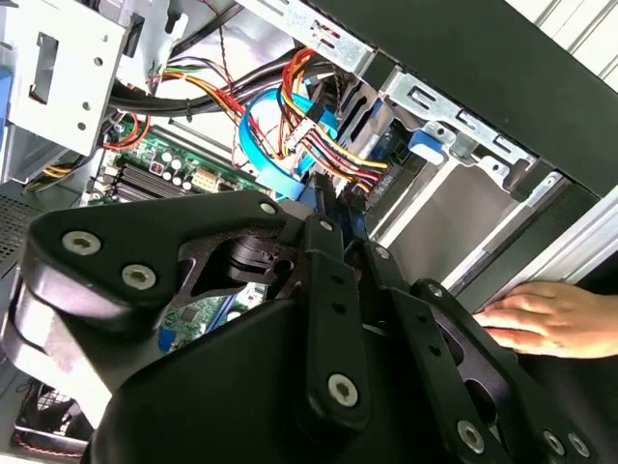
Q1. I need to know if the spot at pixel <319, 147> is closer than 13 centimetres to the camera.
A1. nope

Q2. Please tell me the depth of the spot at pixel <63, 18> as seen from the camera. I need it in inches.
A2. 5.6 inches

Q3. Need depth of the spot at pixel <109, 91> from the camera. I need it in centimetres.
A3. 16.0 centimetres

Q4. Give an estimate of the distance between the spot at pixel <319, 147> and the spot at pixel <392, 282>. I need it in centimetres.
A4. 8.2 centimetres

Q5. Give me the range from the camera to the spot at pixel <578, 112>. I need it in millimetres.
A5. 158 millimetres

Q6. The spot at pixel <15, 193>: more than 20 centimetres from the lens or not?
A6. yep

